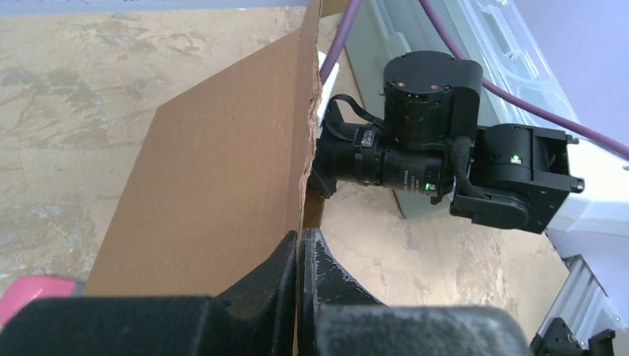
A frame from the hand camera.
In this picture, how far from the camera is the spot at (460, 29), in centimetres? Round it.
It's roughly 42 cm from the lens.
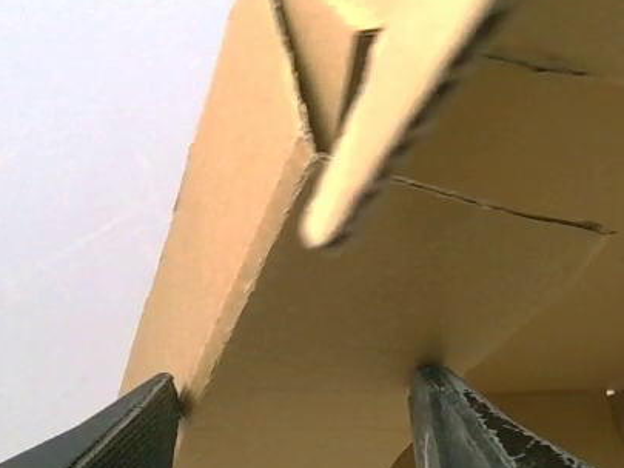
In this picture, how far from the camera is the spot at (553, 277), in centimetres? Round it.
It's roughly 13 cm from the lens.
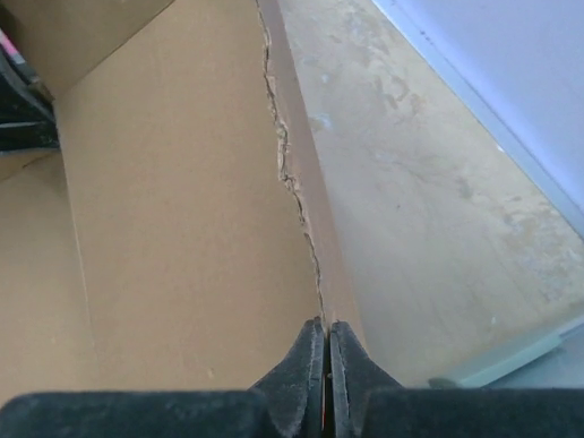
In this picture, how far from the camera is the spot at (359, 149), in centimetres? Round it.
It's roughly 49 cm from the lens.
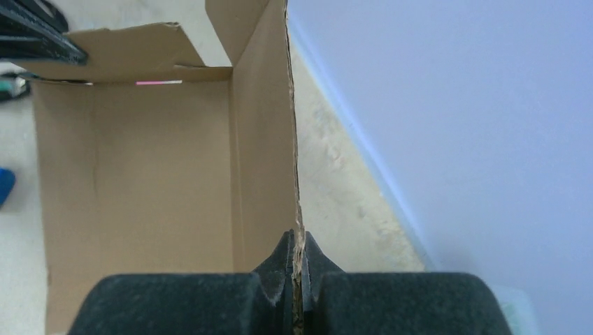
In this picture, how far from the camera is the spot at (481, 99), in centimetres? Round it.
It's roughly 45 cm from the lens.
